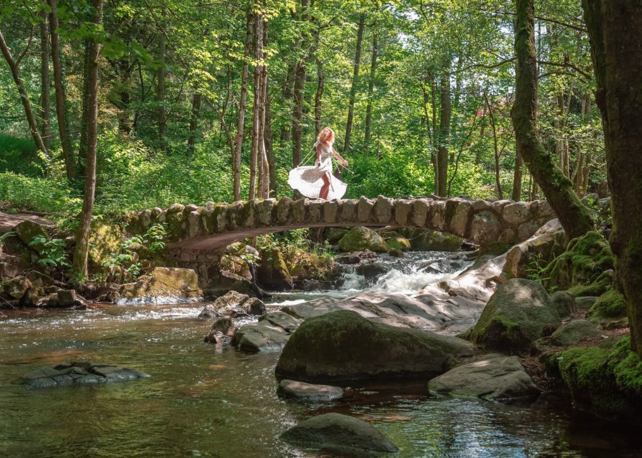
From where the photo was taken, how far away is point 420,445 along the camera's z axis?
3.69m

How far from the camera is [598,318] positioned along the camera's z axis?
18.2ft

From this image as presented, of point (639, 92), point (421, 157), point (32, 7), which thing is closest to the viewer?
point (639, 92)

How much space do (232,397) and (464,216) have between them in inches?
334

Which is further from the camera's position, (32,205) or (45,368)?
(32,205)

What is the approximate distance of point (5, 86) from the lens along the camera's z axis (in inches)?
970

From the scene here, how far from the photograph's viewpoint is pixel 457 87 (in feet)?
67.3

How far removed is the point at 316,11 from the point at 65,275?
10098 millimetres

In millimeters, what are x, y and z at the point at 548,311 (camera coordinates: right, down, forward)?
(2068, 753, 5687)

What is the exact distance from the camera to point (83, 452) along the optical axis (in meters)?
3.57

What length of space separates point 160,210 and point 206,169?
17.2 feet

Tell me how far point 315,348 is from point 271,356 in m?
1.37

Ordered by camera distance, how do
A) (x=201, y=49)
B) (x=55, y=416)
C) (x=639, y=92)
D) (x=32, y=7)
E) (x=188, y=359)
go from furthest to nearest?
(x=201, y=49) → (x=188, y=359) → (x=32, y=7) → (x=55, y=416) → (x=639, y=92)

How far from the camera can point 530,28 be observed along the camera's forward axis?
7.65m

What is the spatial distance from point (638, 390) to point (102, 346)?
20.1 ft

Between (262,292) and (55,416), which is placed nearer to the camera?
(55,416)

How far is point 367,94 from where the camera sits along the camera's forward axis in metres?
25.3

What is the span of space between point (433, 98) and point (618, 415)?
721 inches

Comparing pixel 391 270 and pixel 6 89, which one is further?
pixel 6 89

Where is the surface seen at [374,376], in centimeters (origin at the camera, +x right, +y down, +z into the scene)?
(47, 132, 559)

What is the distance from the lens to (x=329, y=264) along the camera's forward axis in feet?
56.2

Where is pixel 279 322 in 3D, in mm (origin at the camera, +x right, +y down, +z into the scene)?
(-535, 1213, 8165)

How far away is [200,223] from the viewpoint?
578 inches
